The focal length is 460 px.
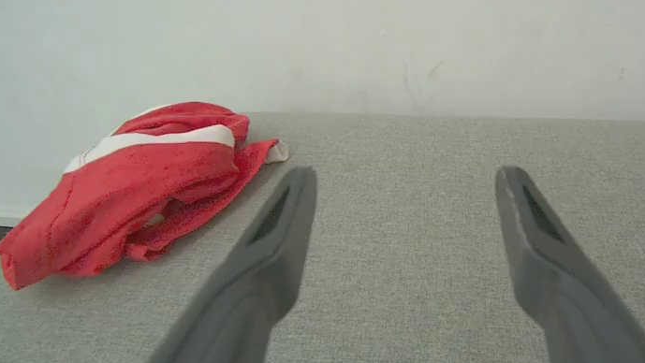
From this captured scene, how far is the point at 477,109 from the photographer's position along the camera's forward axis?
0.578 metres

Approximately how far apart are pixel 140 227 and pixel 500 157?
0.862 feet

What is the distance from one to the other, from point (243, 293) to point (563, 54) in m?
0.539

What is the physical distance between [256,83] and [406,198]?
0.372m

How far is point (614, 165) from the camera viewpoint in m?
0.334

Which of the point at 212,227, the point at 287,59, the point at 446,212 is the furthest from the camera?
the point at 287,59

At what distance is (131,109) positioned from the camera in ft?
2.407

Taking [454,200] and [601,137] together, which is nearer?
[454,200]

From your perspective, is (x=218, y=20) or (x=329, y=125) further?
(x=218, y=20)

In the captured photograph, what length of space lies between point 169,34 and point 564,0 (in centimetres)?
49.4

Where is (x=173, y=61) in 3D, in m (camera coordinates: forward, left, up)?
(0.658, 0.196, 0.162)

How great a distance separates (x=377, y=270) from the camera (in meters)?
0.288

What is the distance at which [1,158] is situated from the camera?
876mm

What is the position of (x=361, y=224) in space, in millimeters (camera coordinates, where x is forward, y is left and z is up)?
(323, -27, -29)

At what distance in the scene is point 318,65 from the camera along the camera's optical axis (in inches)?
23.66

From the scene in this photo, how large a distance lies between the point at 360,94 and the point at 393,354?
419 mm

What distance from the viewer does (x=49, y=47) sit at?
2.285 ft

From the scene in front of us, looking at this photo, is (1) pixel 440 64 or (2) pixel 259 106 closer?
(1) pixel 440 64

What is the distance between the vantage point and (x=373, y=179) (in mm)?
365

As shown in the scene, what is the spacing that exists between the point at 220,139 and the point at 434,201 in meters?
0.158

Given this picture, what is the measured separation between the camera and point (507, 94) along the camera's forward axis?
554 mm

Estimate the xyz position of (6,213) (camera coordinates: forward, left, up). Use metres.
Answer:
(0.974, 0.563, -0.052)

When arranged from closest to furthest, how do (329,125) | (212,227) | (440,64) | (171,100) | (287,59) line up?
(212,227) → (329,125) → (440,64) → (287,59) → (171,100)
